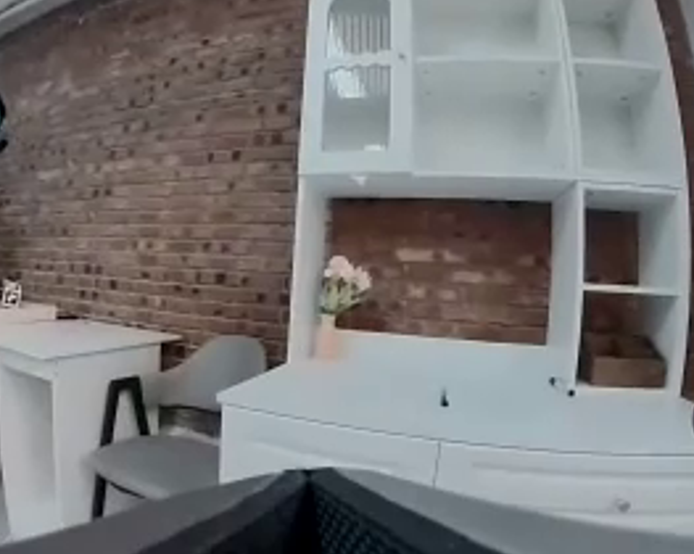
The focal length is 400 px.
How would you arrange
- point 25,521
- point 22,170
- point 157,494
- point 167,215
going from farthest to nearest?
1. point 22,170
2. point 167,215
3. point 25,521
4. point 157,494

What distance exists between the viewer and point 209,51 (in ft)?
4.808

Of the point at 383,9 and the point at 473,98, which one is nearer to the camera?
the point at 383,9

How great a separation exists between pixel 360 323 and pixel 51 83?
2043 mm

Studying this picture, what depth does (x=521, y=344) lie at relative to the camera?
3.679ft

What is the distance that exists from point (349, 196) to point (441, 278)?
0.398m

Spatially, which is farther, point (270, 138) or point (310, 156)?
point (270, 138)

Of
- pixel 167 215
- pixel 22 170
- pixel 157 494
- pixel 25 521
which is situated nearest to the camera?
pixel 157 494

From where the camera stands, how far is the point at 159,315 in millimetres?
1462

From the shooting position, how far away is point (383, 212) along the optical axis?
1299 millimetres

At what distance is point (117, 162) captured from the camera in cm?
154.2

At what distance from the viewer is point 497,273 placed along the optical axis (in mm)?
1222

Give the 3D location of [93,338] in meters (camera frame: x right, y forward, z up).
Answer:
(-0.821, 1.137, -0.206)

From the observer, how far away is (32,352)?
867mm

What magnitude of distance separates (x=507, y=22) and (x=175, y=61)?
1.321 metres

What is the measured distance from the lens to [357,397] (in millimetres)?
777

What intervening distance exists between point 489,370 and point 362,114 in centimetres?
77.8

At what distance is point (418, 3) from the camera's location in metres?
1.134

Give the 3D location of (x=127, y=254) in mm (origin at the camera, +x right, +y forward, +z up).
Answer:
(-909, 1508, 95)

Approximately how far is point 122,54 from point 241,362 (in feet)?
5.111

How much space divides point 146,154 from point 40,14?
1.492 m

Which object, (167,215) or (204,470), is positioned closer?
(204,470)

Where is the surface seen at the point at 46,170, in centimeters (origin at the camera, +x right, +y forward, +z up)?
(-150.8, 164.8, 55.0)
